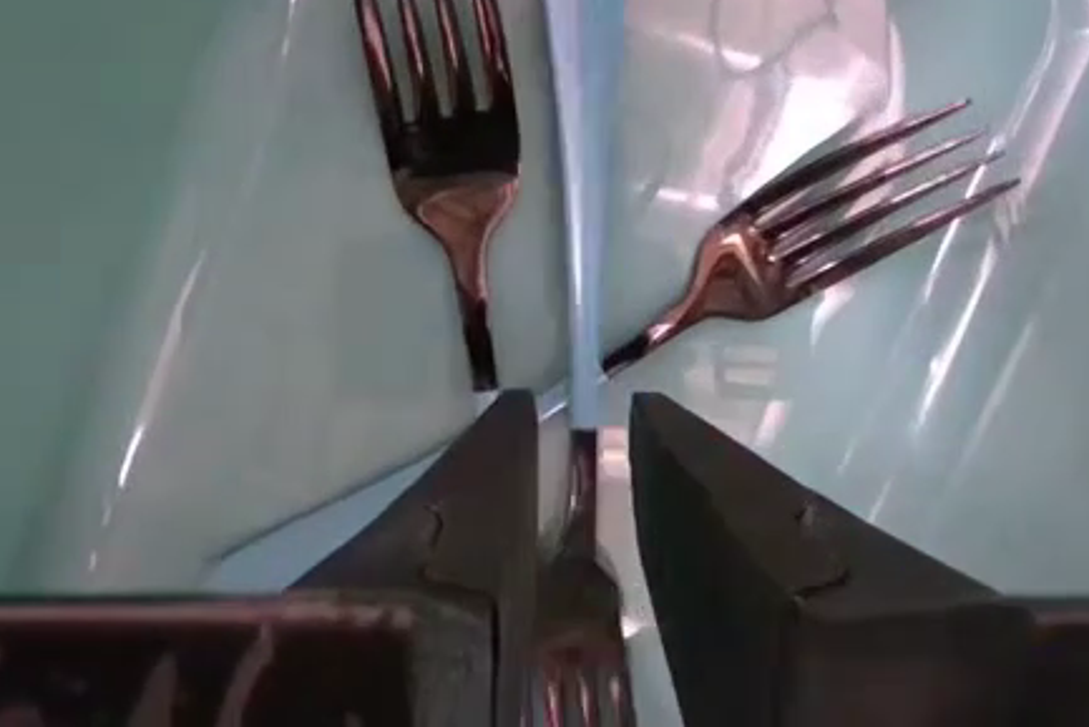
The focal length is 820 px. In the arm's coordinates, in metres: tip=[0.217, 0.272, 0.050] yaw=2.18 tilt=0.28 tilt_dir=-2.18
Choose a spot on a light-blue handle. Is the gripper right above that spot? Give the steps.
Light-blue handle: pixel (572, 124)
Spot straight below the gripper: (589, 361)
Gap right in the image ≈ -0.004 m
Gap up in the image ≈ 0.044 m
Image right, in the arm's axes = (cos(yaw), sin(yaw)) = (cos(2.18), sin(2.18)) = (-0.572, 0.820)
Image up, in the arm's axes = (-sin(yaw), cos(yaw)) = (-0.820, -0.572)
Move = gap right * image right + gap up * image up = -0.004 * (-0.572, 0.820) + 0.044 * (-0.820, -0.572) = (-0.034, -0.028) m
New position = tip + move = (0.217, 0.272) + (-0.034, -0.028) = (0.183, 0.244) m
Length of the move = sqrt((-0.034)^2 + (-0.028)^2) = 0.044 m
Lined up (within 0.02 m)? 0.044 >= 0.02, so no
